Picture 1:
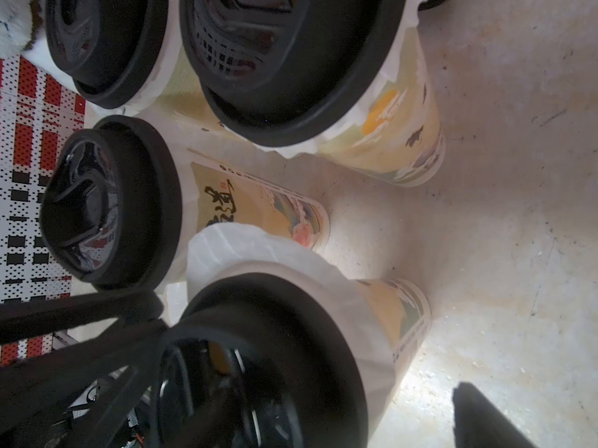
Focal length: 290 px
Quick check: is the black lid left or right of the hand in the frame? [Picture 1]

left

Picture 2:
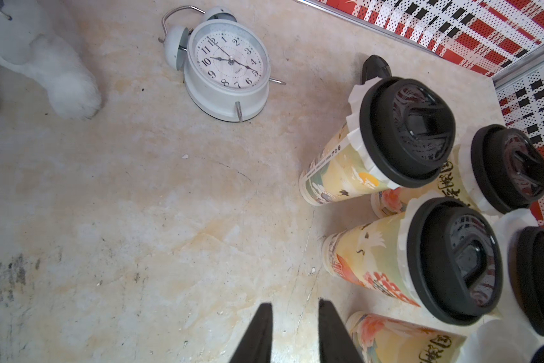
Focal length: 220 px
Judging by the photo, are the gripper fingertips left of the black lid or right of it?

left

